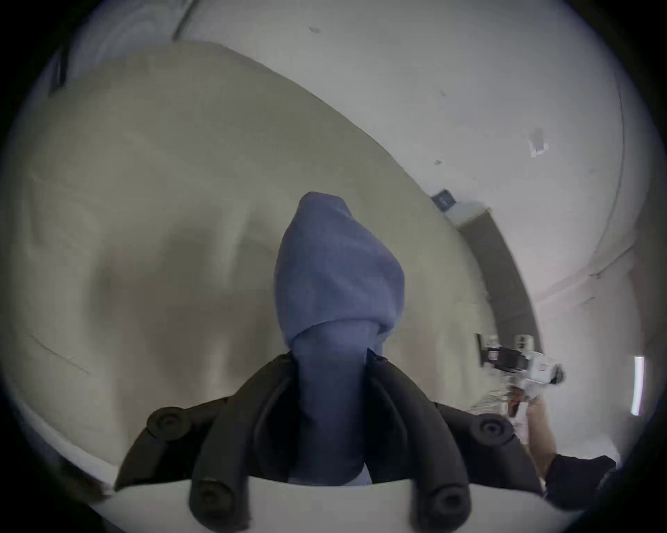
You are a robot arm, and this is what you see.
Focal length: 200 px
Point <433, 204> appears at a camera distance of 43.7 inches.
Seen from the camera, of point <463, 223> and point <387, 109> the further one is point <463, 223>.
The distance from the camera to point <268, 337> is 6.9 inches.
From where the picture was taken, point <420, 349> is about 13.2 inches away.
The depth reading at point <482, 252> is 44.8 inches.
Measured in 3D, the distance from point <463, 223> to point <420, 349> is 56.6 inches.
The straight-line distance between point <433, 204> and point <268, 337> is 49.4 inches.
